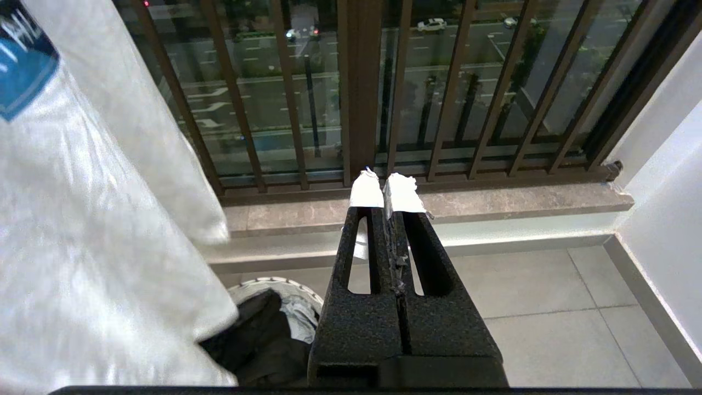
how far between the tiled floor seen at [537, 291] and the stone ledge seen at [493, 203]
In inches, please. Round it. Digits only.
15
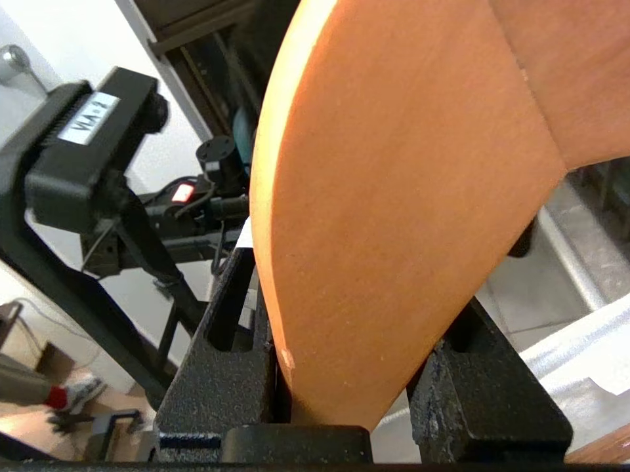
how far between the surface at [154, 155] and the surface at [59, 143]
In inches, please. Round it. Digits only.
63
